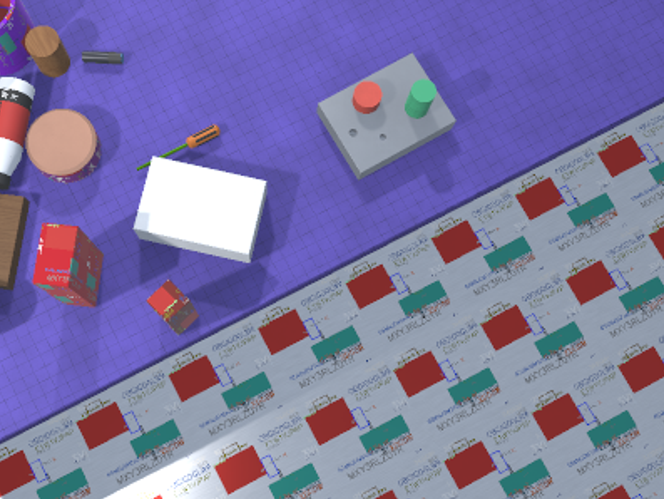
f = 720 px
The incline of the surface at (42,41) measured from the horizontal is 0 deg.
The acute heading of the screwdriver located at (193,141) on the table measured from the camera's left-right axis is 29 deg.
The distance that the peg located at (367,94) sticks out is 18 mm.
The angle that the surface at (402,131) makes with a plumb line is 90 deg.
